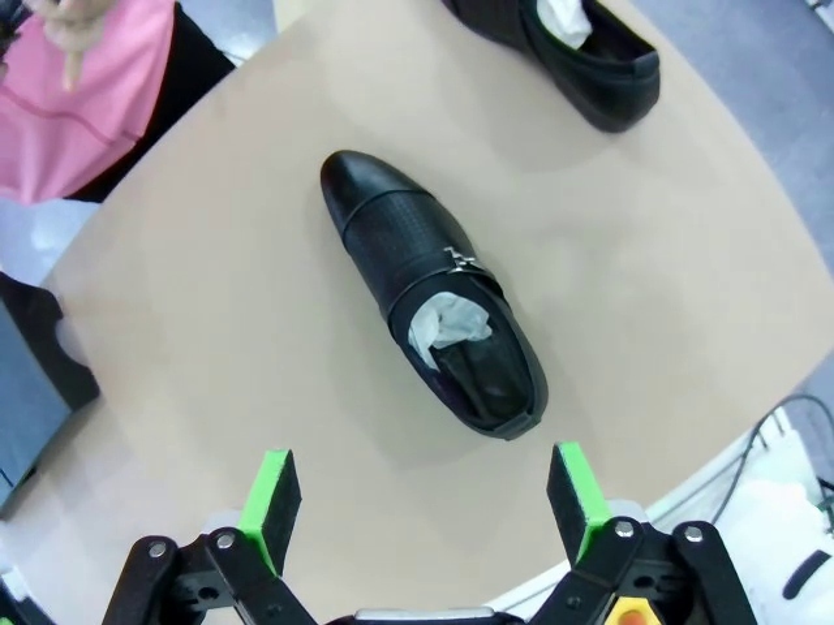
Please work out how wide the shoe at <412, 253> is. ~7.6 centimetres
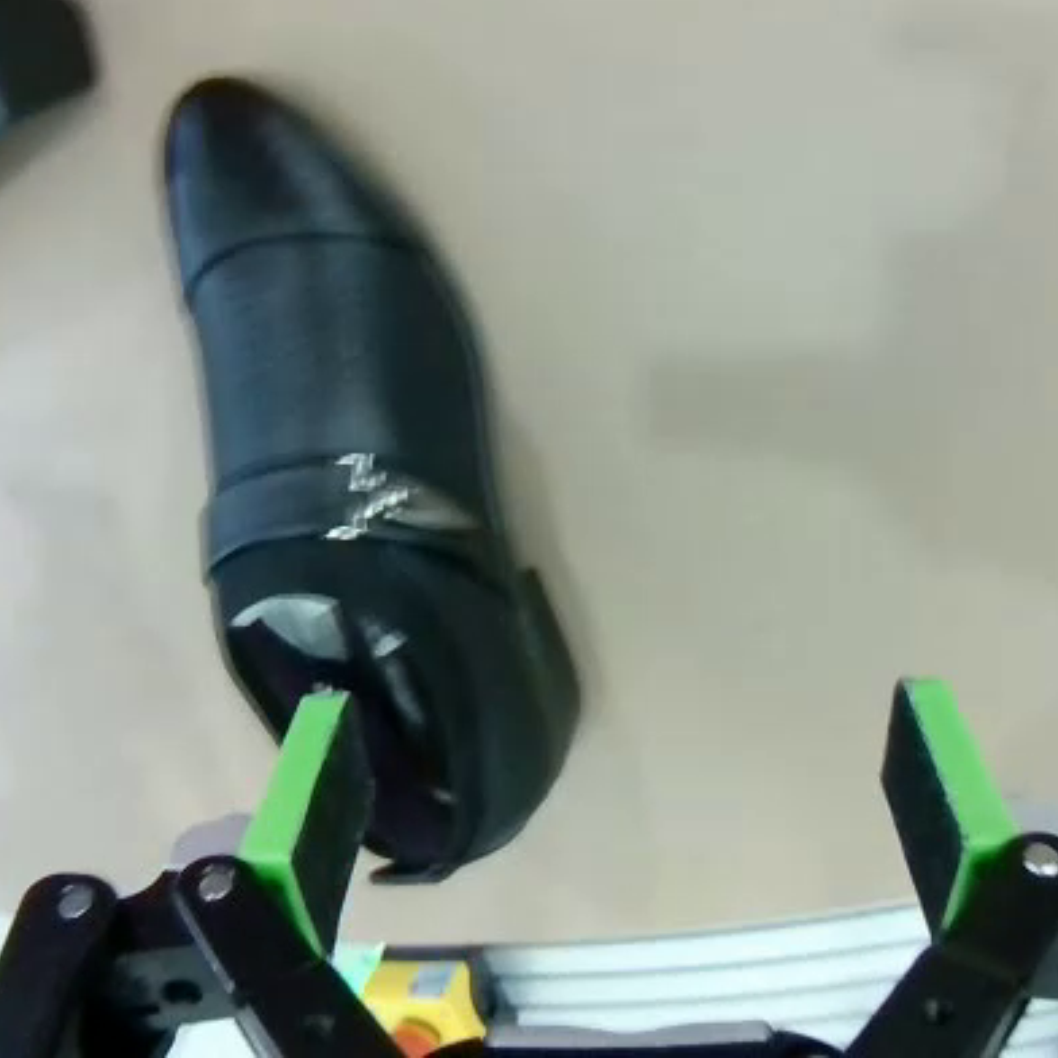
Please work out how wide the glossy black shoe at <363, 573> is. ~9.3 centimetres
